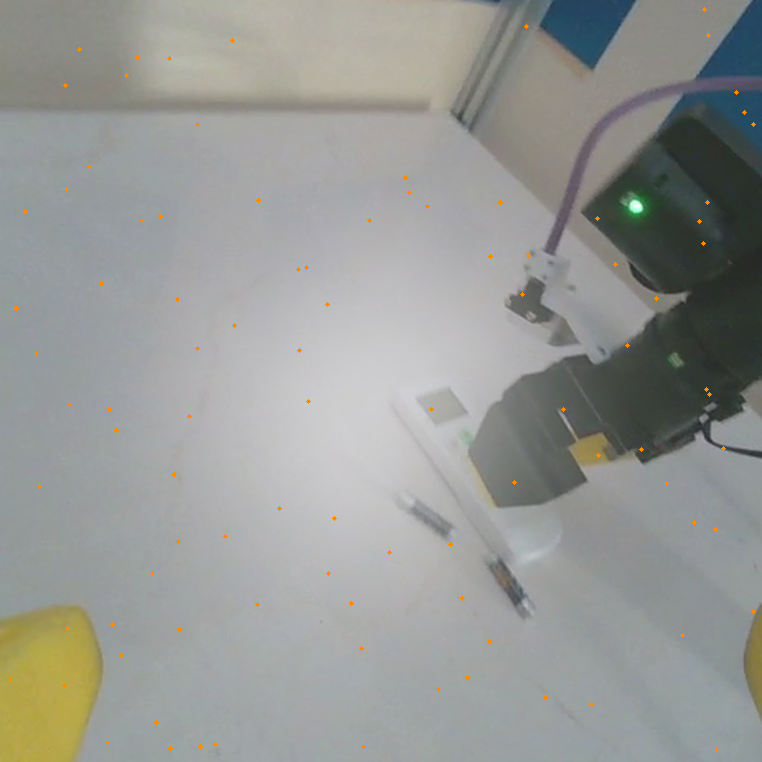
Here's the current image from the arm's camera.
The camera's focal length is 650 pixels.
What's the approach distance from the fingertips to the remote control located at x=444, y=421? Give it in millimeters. 335 mm.
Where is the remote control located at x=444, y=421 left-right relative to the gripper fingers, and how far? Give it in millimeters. Right: 20 mm.
